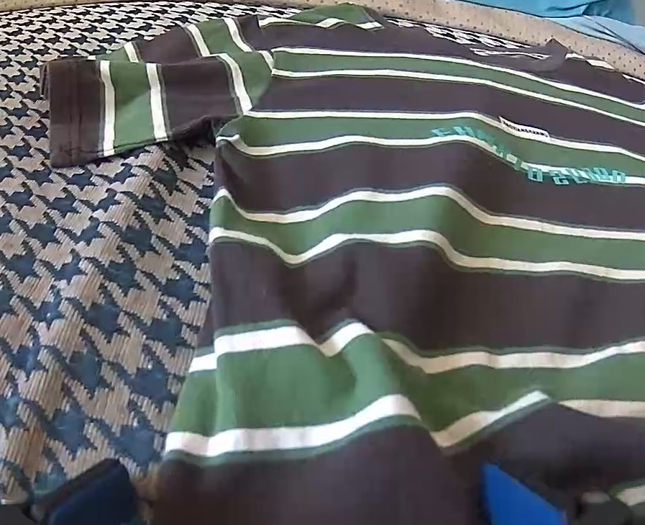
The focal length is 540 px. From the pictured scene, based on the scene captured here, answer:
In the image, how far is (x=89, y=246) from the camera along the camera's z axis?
8.10 inches

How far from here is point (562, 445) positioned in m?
0.15

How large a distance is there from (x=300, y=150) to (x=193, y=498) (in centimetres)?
18.5

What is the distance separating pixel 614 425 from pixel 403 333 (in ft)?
0.27

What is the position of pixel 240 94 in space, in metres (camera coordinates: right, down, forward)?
(-0.048, -0.101, 0.308)

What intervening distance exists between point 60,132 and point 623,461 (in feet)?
1.01

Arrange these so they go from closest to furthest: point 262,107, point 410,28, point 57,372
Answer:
point 57,372, point 262,107, point 410,28

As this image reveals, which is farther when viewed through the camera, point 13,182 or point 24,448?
point 13,182

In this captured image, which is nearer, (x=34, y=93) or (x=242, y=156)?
(x=242, y=156)

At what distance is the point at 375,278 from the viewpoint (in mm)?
195

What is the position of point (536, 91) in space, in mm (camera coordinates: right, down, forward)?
(158, -131, 364)

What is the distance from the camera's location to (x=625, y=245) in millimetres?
257

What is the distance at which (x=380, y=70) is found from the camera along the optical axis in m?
0.35

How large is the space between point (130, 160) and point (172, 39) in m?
0.15

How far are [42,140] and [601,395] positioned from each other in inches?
12.15

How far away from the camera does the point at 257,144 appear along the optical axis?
0.27 meters

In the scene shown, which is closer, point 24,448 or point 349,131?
point 24,448

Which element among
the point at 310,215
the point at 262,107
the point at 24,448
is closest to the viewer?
the point at 24,448

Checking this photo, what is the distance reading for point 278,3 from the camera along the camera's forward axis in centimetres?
46.0

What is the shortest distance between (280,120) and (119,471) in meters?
0.21

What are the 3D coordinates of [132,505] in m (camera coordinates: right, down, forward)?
(-0.052, 0.065, 0.129)

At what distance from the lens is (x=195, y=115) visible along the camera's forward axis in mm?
284

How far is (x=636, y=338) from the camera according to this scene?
0.682ft
